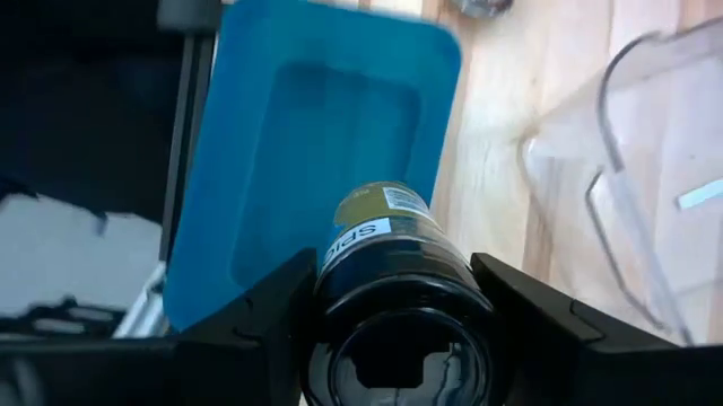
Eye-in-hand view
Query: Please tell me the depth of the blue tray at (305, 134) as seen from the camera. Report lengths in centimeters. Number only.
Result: 25.6
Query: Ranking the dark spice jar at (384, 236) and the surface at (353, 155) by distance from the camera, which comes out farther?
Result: surface at (353, 155)
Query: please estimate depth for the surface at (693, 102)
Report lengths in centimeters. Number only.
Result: 25.2
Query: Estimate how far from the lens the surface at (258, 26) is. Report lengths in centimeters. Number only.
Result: 21.1
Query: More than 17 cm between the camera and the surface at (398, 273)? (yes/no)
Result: No
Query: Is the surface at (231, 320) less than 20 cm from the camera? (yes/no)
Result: Yes
